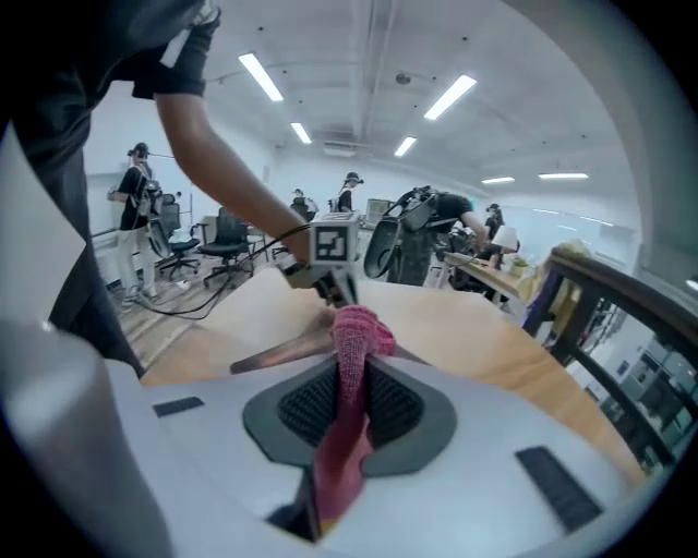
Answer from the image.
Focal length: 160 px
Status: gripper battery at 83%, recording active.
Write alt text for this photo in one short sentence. Fisheye view of a gripper holding pink fabric over a wooden table, with several people working in a bright room behind it.
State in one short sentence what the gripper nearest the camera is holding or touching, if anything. The gripper is holding a pink piece of fabric between its jaws.
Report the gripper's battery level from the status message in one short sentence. The gripper's battery is at 83%.
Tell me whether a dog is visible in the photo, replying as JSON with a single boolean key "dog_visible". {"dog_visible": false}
What depth does the camera see the cloth at pixel <351, 338> at in centimetres? Roughly is fine. Return JSON. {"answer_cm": 10}
